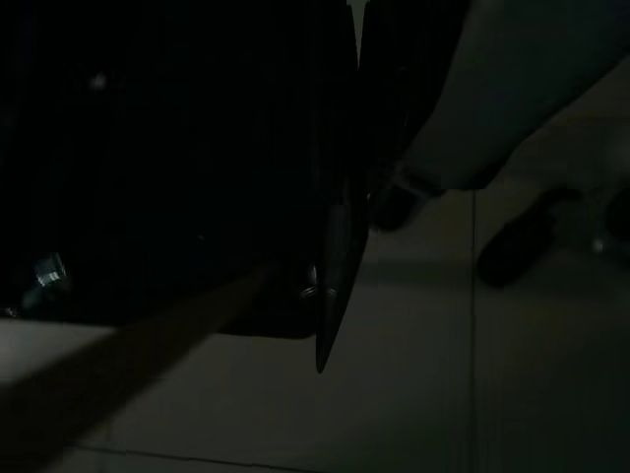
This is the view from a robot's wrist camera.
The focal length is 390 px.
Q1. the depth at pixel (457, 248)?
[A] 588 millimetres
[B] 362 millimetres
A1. [A]

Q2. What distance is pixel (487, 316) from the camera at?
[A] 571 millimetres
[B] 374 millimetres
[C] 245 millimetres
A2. [A]

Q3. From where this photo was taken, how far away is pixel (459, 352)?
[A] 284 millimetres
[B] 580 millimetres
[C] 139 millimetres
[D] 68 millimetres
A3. [B]

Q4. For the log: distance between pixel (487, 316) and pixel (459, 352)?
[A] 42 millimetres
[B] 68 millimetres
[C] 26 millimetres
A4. [B]

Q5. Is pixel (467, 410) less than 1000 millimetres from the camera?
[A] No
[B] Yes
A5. [B]

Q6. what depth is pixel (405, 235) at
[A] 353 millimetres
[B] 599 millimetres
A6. [B]

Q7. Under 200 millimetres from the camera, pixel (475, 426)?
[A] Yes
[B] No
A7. [B]

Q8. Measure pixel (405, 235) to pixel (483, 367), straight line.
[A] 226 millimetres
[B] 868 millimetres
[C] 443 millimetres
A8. [A]

